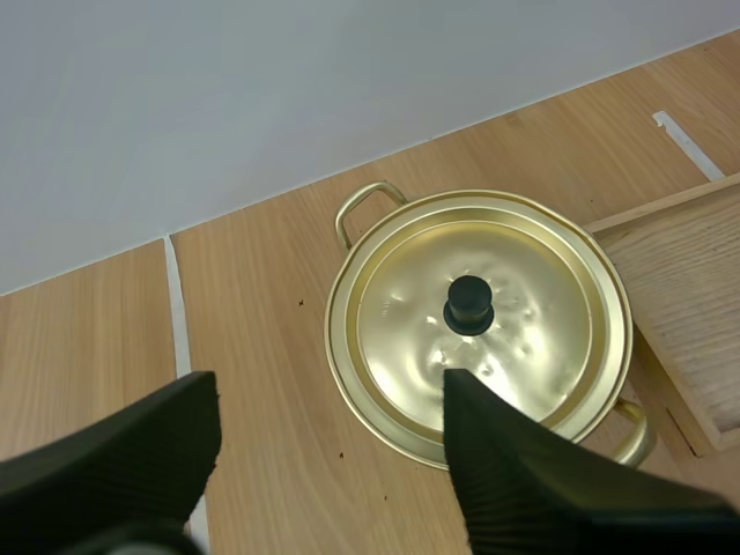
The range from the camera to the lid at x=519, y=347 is 9.5 inches.
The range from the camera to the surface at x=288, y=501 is 11.7 inches.
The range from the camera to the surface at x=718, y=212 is 12.8 inches.
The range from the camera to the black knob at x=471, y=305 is 9.1 inches.
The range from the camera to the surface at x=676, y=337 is 11.5 inches.
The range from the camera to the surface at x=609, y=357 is 9.2 inches.
